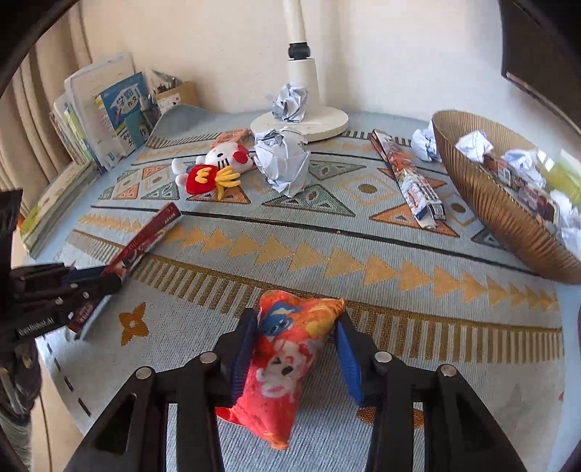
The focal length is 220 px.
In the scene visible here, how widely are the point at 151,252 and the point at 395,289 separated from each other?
21.9 centimetres

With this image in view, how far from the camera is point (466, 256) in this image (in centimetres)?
14.7

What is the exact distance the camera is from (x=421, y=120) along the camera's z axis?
1.020 ft

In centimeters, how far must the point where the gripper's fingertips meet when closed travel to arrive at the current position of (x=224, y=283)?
6.3

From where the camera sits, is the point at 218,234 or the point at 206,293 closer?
the point at 206,293

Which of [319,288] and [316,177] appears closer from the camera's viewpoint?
[319,288]

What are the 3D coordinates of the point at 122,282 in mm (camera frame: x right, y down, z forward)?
(-167, 24, 172)

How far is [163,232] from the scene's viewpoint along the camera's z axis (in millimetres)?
195

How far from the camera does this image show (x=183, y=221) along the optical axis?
0.698ft

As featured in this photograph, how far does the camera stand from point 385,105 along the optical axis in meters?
0.320

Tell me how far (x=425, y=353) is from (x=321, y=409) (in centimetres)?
7.1

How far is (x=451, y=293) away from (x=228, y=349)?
14.9cm

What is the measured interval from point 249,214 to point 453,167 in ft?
0.612

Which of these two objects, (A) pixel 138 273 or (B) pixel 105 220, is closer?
(A) pixel 138 273

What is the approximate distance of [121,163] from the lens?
1.348ft

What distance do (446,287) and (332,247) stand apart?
9.3 centimetres

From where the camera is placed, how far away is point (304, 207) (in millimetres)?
200

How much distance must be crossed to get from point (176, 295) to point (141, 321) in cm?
4.0

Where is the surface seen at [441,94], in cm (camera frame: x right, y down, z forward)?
(26.6, -29.1, 25.2)

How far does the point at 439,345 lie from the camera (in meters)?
0.112

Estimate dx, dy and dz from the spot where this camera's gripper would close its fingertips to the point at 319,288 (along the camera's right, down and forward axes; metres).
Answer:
(0.017, -0.016, 0.020)

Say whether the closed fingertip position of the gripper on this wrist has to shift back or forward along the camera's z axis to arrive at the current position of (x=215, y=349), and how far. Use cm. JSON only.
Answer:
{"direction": "back", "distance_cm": 5.0}

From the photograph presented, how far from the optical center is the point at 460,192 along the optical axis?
5.87 inches

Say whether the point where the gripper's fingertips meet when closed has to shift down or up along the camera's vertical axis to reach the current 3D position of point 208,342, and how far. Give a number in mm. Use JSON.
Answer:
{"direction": "down", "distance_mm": 20}

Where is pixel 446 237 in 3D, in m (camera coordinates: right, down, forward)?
(0.133, -0.018, 0.161)

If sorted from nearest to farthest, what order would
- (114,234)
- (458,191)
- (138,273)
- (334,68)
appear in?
(458,191) < (138,273) < (114,234) < (334,68)

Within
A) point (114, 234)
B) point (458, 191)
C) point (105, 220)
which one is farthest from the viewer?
point (105, 220)
